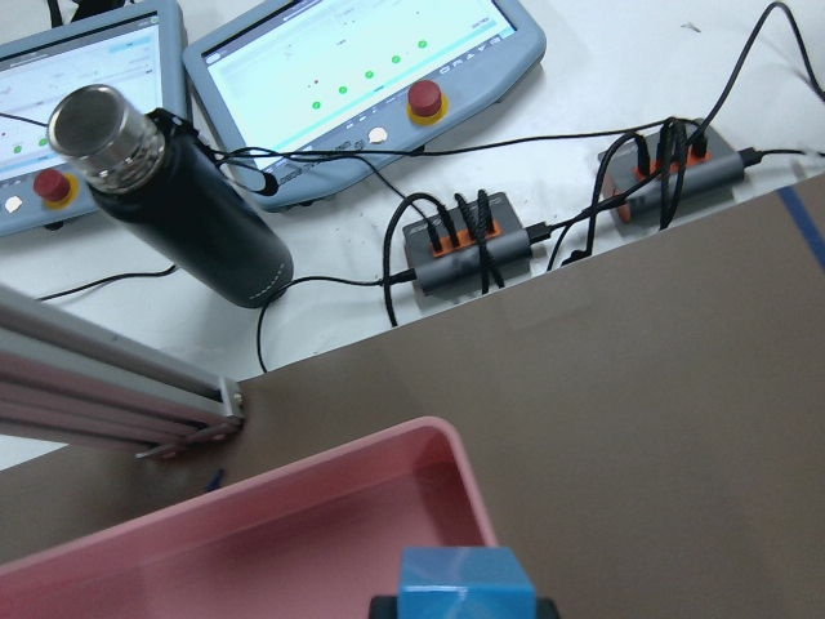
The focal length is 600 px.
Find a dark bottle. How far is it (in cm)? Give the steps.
Position in the image: (181, 219)
Edges: (130, 230), (215, 162)
Span in the image = √((215 − 130)² + (230 − 162)²) = 109 px
True span ≈ 7.0 cm
Distance = focal length × true span / span in the image = 600 × 7.0 / 109 = 38.5 cm
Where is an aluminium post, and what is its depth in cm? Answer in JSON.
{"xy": [116, 388], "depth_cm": 26.3}
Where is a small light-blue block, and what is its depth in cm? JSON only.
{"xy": [464, 588], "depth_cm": 14.5}
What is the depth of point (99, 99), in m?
0.33
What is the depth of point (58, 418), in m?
0.27
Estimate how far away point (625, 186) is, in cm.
47.6
